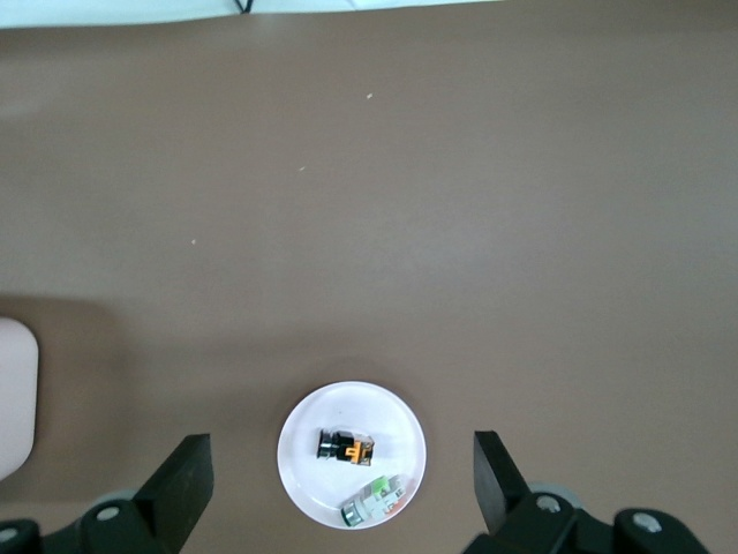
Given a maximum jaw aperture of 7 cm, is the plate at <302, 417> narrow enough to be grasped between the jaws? Nope
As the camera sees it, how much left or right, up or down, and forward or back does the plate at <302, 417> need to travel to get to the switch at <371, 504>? 8.7 cm right, 9.8 cm down and 2.8 cm back
